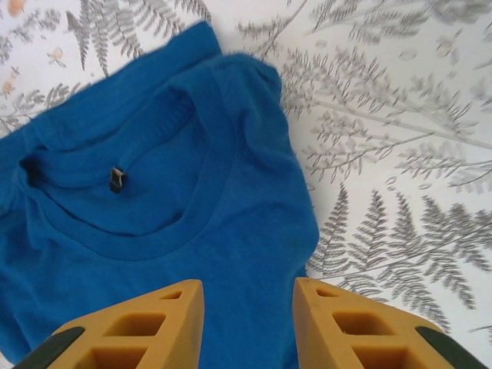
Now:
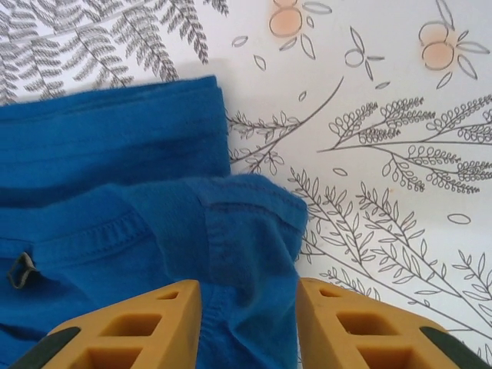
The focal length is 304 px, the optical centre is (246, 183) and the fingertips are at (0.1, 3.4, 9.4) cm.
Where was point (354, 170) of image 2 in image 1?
[330, 41]
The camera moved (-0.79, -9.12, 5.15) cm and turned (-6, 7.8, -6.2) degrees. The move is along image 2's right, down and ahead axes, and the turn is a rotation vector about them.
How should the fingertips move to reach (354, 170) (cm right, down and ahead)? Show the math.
Same point in image 1: (330, 41)
Lens distortion: small
With the camera's turn undone = (330, 41) rotated by (6, -7.8, 6.2) degrees = (307, 14)
Disparity in y = 14 - 170 = -156 px
Pixels from centre = 14 - 183 = -169 px
Depth = (focal length · move down - pixels from centre · move ahead) / disparity = (304 · (-9.12) - (-169) · 5.15) / (-156) = (-2772.48 - (-870.35)) / (-156) = -1902.13 / (-156) = 12.2 cm
Right of the camera = (x - centre x) · depth / focal length = (354 - 246) · 12.2 / 304 = 4.3 cm
Down from the camera = (y - centre y) · depth / focal length = (170 - 183) · 12.2 / 304 = -0.5 cm
Offset = (right, down, depth) - fingertips = (4.3, -0.5, 12.2) - (0.1, 3.4, 9.4) = (4.2, -3.9, 2.8) cm
Would the fingertips close on that exact spot? no
